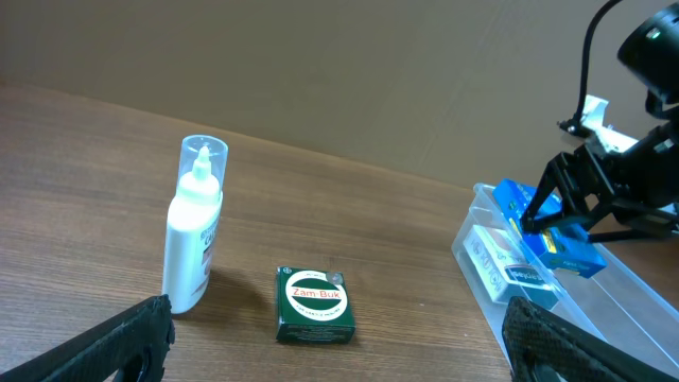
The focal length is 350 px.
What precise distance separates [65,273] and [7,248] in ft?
0.17

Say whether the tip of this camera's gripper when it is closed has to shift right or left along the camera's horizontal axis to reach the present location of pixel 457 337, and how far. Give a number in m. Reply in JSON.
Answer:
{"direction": "right", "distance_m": 0.117}

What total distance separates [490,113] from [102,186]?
23.57 inches

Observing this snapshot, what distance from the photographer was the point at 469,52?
559mm

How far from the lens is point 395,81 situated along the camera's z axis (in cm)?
57.5

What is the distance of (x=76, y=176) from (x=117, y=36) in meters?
0.26

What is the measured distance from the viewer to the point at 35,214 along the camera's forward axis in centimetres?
31.6

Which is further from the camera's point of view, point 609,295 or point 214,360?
point 609,295

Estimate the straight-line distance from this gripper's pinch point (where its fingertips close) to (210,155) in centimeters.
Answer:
16.2

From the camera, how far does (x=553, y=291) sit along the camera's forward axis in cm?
30.3

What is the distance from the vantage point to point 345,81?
1.871ft

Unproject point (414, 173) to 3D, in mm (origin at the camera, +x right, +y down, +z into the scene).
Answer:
(142, -36, 669)

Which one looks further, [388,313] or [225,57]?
[225,57]

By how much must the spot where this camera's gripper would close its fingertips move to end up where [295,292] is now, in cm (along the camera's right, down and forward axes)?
(-3.8, 5.2, 19.8)

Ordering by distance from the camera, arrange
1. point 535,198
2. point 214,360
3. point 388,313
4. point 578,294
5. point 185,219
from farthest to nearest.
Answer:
point 578,294 → point 535,198 → point 388,313 → point 214,360 → point 185,219

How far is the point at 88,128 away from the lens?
1.538 feet

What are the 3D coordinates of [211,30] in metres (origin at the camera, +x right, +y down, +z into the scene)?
(-0.196, -0.245, 0.518)

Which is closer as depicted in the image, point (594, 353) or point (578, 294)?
point (594, 353)

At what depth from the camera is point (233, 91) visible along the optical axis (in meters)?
0.57

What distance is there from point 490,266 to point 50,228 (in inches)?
17.34

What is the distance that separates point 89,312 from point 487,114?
2.041 feet

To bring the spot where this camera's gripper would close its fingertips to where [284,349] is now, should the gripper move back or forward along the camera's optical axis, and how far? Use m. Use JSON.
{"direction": "forward", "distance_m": 0.180}

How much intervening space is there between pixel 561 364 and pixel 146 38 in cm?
62.2

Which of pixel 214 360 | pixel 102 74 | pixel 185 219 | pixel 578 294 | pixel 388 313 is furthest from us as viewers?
pixel 102 74

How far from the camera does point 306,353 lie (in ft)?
0.91

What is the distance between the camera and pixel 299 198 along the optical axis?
1.567 ft

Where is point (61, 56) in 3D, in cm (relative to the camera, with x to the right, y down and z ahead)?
(-42.9, -20.7, 52.2)
